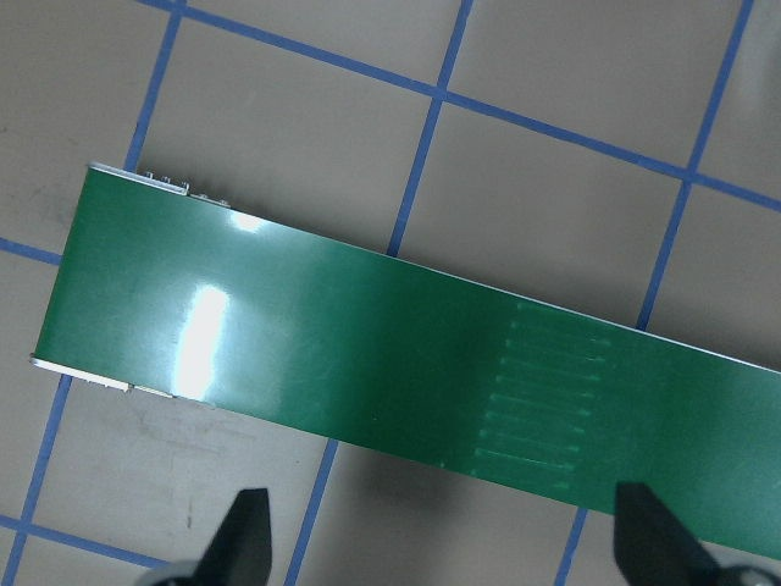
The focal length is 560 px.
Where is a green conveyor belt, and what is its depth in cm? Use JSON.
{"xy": [204, 302], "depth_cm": 42.9}
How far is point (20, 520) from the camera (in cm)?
49.7
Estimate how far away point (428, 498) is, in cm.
51.8
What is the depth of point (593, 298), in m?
0.523
